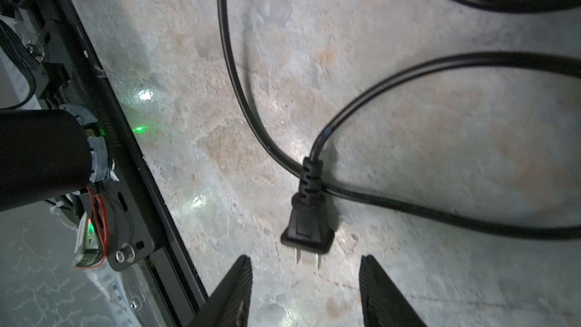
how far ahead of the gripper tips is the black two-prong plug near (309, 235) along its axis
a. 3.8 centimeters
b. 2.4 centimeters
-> b
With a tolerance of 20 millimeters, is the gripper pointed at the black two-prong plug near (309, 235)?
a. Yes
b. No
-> a
